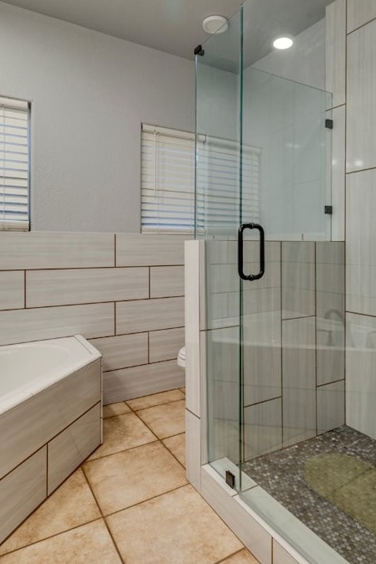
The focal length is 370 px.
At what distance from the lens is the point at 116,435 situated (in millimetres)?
2335

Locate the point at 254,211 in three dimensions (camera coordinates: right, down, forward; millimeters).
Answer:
(305, -323, 1623)

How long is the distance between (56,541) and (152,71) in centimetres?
291

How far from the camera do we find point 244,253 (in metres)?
1.62

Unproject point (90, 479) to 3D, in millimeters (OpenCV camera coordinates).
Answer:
(-459, 937, 1915)

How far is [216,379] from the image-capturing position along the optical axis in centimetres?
172

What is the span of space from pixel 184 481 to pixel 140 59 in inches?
111

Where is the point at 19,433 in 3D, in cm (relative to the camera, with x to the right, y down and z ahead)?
(-67, 60, 161)

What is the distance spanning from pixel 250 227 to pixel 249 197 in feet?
0.47

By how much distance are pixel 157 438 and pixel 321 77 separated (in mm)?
2247

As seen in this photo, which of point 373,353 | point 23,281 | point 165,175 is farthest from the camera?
point 165,175

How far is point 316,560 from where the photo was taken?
1183 millimetres

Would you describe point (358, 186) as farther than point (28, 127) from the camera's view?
No

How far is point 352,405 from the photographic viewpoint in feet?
5.84

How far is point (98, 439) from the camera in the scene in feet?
7.24

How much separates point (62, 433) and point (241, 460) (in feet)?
2.81

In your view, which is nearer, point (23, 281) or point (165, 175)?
point (23, 281)

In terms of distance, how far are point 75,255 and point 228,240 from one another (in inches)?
53.0

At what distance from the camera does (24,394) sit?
1.67 metres

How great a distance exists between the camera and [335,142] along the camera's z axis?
6.11 ft

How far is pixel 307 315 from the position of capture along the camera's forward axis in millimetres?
1885

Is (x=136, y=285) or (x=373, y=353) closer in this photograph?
(x=373, y=353)

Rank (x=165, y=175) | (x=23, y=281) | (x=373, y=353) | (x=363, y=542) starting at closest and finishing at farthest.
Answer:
(x=363, y=542)
(x=373, y=353)
(x=23, y=281)
(x=165, y=175)
